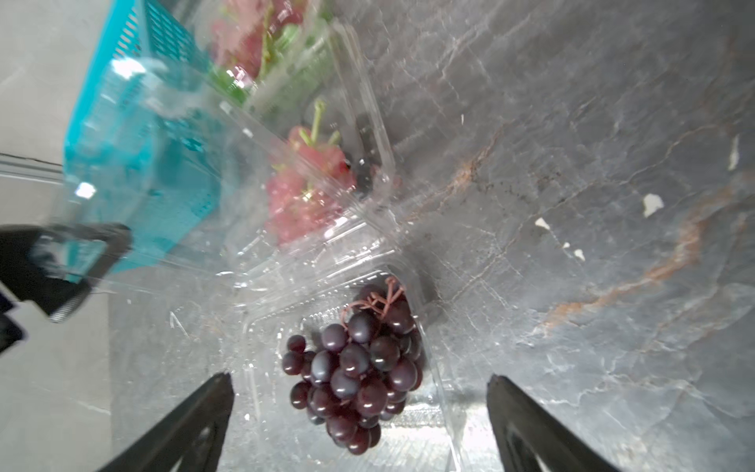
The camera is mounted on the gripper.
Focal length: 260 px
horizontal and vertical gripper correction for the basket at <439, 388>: Right 54 mm, down 90 mm
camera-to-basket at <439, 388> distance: 192 mm
